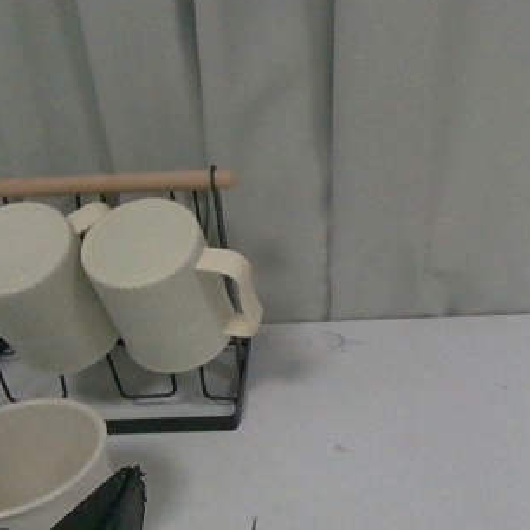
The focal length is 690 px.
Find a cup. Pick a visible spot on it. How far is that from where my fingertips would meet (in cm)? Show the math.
Where the fingertips would meet: pixel (396, 471), depth ≈ 10.0 cm
Cup: pixel (155, 272), depth ≈ 41.1 cm
Forward = object depth − fingertip depth = 41.1 − 10.0 = 31.1 cm
Right of the fingertips ≈ -11.9 cm
Down from the fingertips ≈ -4.9 cm
Distance = √(forward² + right² + down²) = √(31.1² + (-11.9)² + (-4.9)²) = 33.7 cm
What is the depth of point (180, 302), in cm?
43.1
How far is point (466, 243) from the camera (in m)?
0.595
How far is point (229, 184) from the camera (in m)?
0.475
